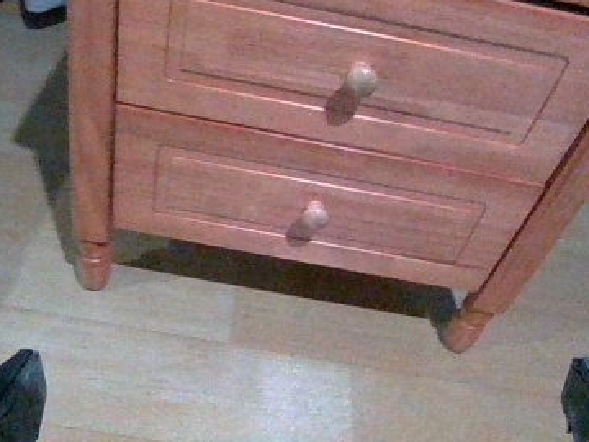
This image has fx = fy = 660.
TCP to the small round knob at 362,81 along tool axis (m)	0.397
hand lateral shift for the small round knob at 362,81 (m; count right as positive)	0.079
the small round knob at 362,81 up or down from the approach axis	down
